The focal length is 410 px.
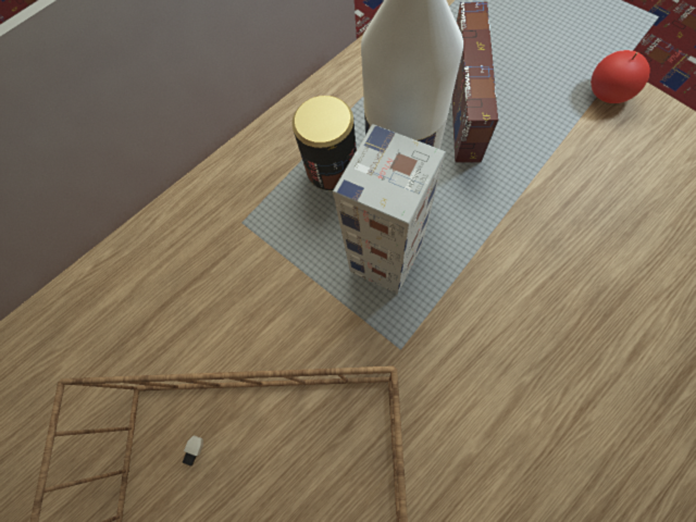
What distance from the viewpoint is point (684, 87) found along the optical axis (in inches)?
65.25

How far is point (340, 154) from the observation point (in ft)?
1.659

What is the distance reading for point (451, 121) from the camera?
60.6 cm

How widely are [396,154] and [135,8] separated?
0.591 metres

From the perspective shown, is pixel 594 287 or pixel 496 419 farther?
pixel 594 287

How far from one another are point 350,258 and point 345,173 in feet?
0.509

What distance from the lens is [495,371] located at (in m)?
0.485

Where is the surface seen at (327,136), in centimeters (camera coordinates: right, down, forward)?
(-2.3, -14.4, 48.1)

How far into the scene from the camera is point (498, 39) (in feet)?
2.133

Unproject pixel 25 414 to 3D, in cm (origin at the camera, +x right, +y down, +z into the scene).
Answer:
(-39.5, 18.8, 50.8)

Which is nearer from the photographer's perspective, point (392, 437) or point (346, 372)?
point (346, 372)

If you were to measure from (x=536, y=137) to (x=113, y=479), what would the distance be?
0.692m

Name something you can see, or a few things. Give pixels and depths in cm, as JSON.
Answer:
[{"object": "can", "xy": [325, 139], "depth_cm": 47.9}, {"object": "box", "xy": [386, 204], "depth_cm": 33.2}, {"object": "USB stick", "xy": [193, 450], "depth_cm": 47.2}]

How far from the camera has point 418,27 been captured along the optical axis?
1.039ft

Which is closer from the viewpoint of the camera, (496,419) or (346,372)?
(346,372)

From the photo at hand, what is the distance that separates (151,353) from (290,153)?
0.330 m

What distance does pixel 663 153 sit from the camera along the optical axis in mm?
564

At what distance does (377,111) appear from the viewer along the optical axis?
0.394 meters
